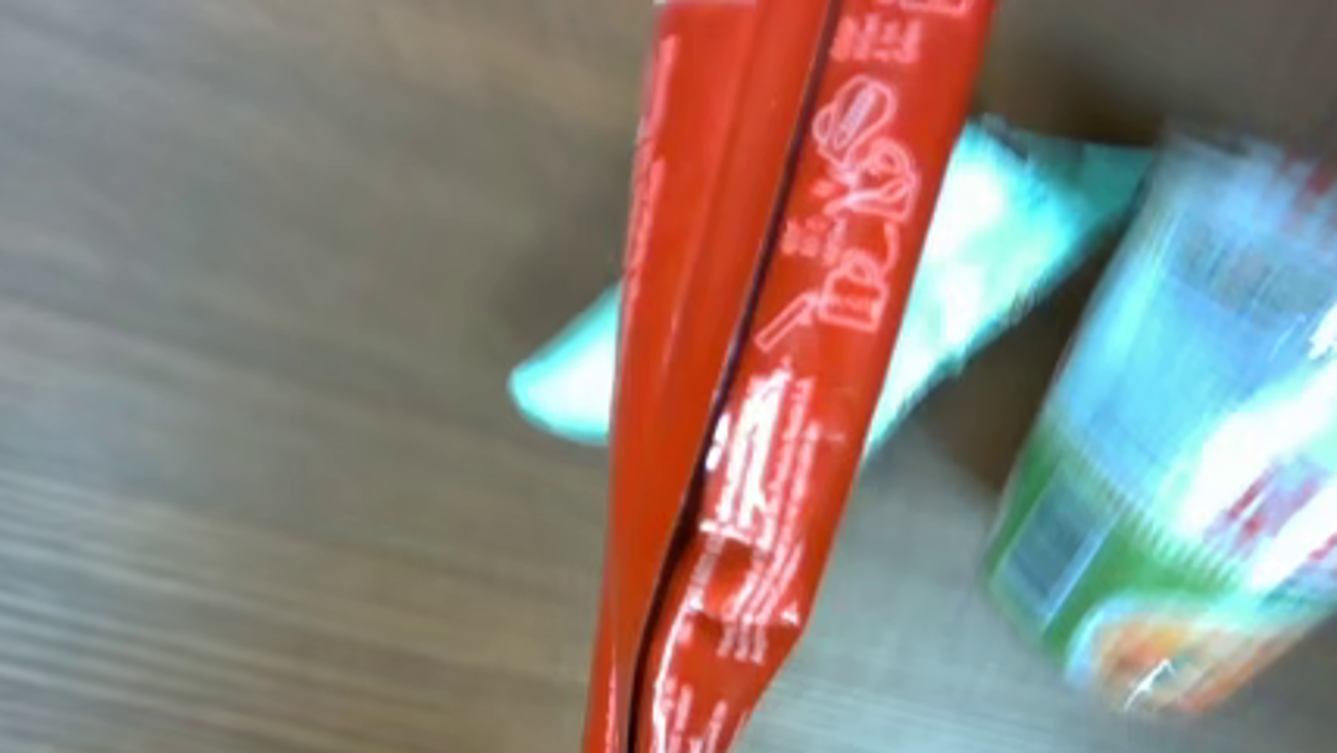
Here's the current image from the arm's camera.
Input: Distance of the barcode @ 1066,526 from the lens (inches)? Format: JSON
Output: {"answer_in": 9}
